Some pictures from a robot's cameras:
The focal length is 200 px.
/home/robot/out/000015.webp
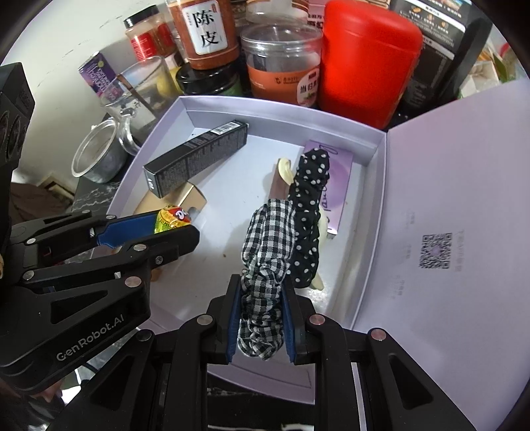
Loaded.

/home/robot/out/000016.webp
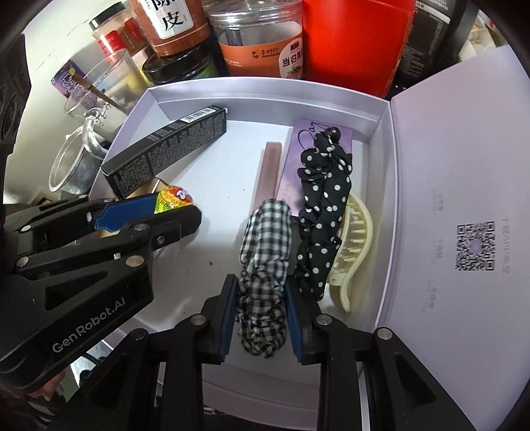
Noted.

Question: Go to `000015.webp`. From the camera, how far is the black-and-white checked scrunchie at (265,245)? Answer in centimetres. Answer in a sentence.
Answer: From the lens, the black-and-white checked scrunchie at (265,245) is about 11.1 centimetres away.

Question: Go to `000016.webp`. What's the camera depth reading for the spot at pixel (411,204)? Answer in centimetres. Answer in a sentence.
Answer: Seen from the camera, the spot at pixel (411,204) lies at a depth of 8.2 centimetres.

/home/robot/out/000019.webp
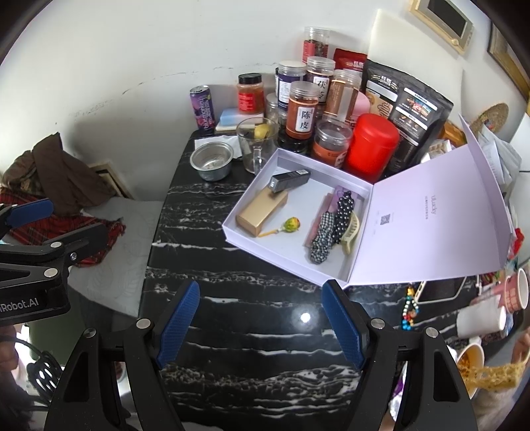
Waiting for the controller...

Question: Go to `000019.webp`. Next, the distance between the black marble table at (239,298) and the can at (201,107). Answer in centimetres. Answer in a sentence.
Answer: Measured point to point, the black marble table at (239,298) and the can at (201,107) are 48.0 centimetres apart.

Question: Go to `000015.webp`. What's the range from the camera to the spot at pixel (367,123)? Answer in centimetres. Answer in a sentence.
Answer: The spot at pixel (367,123) sits 19.0 centimetres from the camera.

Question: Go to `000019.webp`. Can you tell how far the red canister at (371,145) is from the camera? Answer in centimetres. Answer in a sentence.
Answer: The camera sees the red canister at (371,145) at a depth of 34.7 centimetres.

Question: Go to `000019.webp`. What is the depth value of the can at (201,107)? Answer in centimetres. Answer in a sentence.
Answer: From the look of it, the can at (201,107) is 47.0 centimetres from the camera.

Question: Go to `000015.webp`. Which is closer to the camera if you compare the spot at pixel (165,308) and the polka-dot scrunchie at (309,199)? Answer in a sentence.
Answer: Looking at the spot at pixel (165,308) and the polka-dot scrunchie at (309,199), the camera sits closer to the polka-dot scrunchie at (309,199).

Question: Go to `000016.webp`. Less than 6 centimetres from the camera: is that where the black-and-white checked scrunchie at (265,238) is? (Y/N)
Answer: N

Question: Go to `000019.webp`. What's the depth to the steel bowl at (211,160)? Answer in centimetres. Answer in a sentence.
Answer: The camera sees the steel bowl at (211,160) at a depth of 47.5 centimetres.

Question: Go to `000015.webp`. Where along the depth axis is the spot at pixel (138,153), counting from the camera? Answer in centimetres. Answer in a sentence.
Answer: Measured from the camera, the spot at pixel (138,153) is 16.7 centimetres away.

